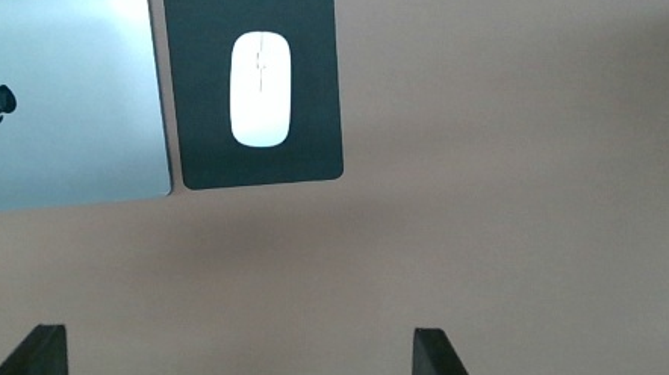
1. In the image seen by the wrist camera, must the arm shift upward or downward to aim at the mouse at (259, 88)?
up
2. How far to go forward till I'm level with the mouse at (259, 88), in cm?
41.6 cm
